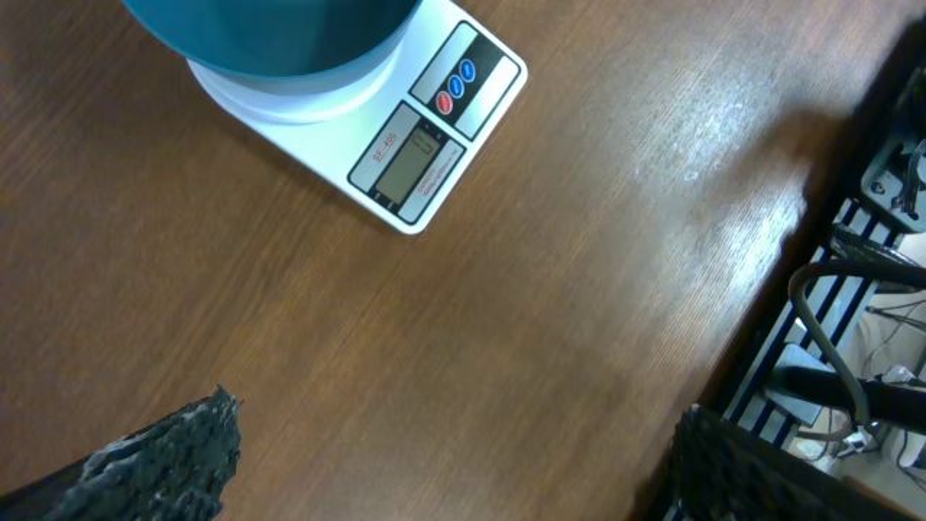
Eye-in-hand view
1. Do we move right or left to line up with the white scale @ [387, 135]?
Left.
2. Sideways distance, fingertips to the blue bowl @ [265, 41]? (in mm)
Left by 124 mm.
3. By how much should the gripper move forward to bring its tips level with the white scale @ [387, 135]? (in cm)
~25.3 cm.
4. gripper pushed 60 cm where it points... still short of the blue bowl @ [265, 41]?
No.
